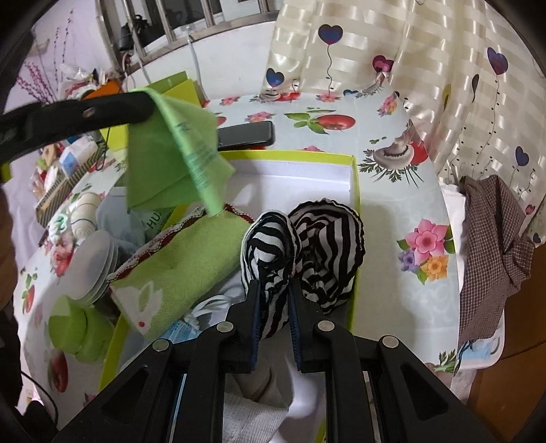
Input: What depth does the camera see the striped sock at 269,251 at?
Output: The depth is 12.5 cm.
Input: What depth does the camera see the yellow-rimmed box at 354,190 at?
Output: The depth is 16.5 cm.
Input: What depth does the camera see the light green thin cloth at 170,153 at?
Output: The depth is 11.5 cm.
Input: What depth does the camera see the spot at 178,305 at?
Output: The depth is 11.1 cm.
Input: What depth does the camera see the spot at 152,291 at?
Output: The depth is 10.8 cm.
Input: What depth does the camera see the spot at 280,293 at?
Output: The depth is 11.3 cm.
